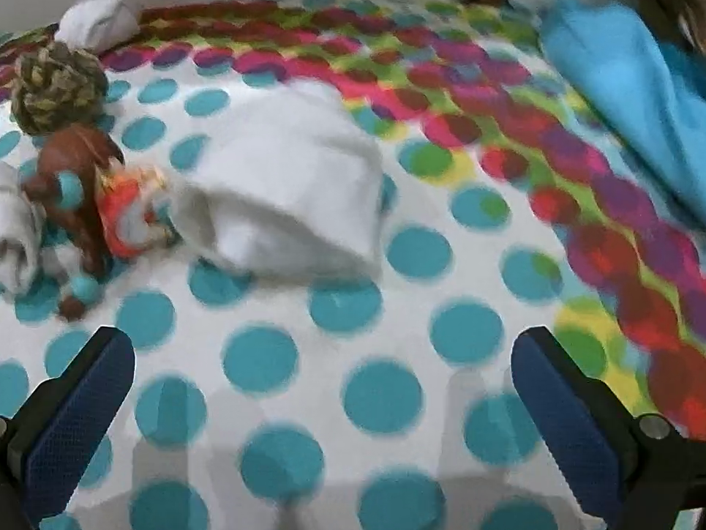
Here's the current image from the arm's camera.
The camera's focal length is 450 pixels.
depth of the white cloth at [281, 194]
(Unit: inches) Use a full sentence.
The estimated depth of the white cloth at [281, 194] from the camera is 5.0 in.
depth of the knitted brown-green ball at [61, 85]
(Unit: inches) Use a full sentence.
The estimated depth of the knitted brown-green ball at [61, 85] from the camera is 7.4 in.
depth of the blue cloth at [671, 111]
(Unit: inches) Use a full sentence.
The estimated depth of the blue cloth at [671, 111] from the camera is 6.4 in.
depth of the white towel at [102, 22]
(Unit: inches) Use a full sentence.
The estimated depth of the white towel at [102, 22] from the camera is 10.0 in.
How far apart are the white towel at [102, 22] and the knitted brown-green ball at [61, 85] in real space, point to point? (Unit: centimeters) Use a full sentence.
Taking depth into account, the white towel at [102, 22] and the knitted brown-green ball at [61, 85] are 9.0 cm apart.
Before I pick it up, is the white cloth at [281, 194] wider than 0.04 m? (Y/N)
Y.
